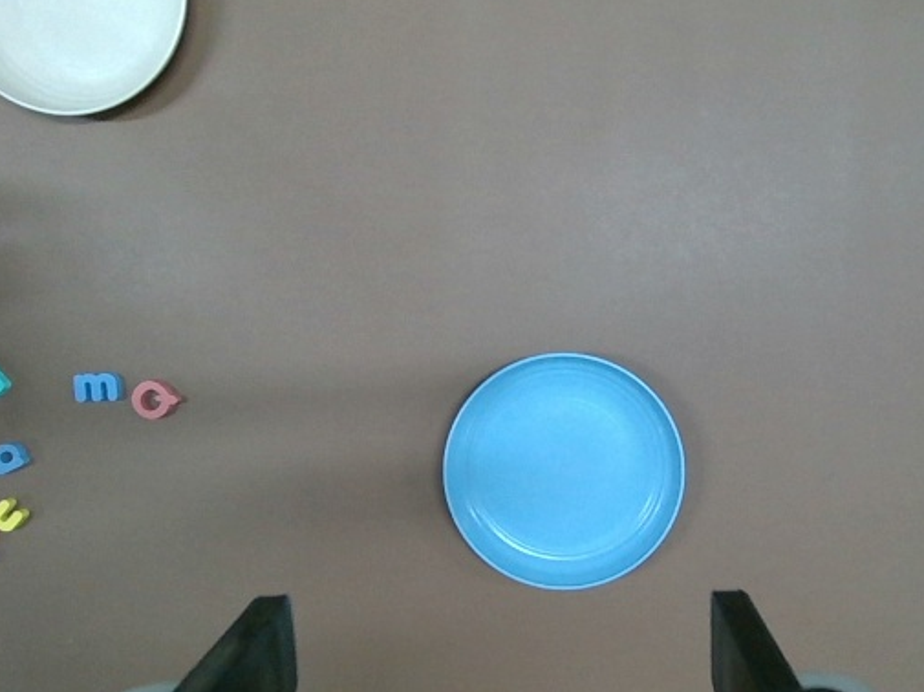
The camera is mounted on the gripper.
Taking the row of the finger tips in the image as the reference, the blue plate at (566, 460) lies above it.
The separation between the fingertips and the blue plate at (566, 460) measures 43 centimeters.
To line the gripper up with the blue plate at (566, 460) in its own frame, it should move 3 centimeters to the right and 9 centimeters down.
